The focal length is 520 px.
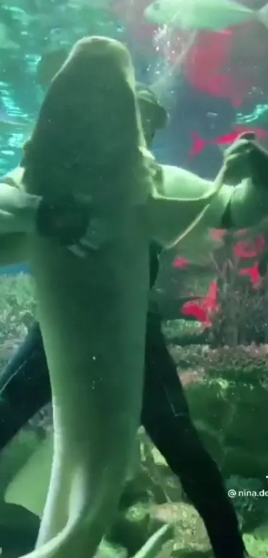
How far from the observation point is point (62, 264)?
1.13 m

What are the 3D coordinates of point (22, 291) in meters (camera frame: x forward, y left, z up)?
(1.18, 0.25, -0.03)

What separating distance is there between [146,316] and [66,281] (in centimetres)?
19

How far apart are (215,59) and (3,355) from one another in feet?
2.79

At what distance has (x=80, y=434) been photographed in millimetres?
1148

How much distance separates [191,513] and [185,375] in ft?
1.05

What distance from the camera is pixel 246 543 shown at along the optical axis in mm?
1209

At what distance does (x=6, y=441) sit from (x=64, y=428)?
155 mm

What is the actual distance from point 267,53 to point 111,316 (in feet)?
2.36

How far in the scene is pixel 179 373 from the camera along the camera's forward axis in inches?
46.9

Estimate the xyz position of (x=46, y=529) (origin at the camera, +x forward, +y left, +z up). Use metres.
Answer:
(1.16, 0.19, -0.56)

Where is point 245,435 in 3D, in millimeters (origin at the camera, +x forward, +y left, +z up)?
(1226, -262, -368)

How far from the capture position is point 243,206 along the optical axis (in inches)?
43.2

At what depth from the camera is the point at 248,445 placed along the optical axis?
122 centimetres

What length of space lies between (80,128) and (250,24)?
49cm

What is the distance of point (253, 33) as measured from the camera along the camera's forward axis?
3.98ft

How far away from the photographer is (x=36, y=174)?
1.08m

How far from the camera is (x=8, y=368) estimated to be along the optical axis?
1.19 metres
